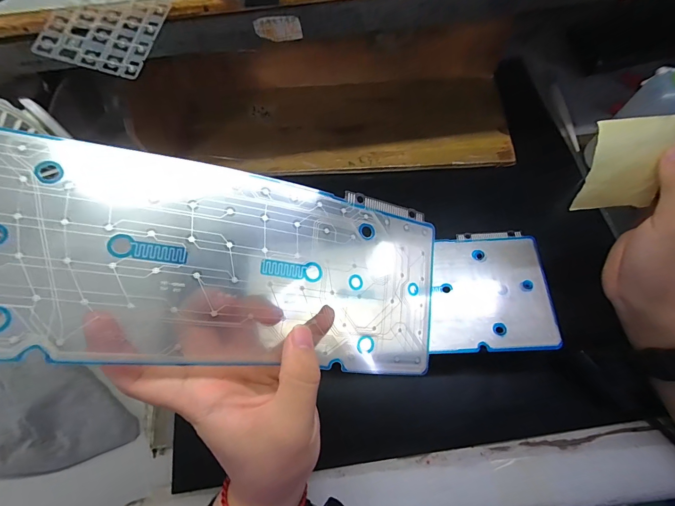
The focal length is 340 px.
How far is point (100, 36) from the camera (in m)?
0.230
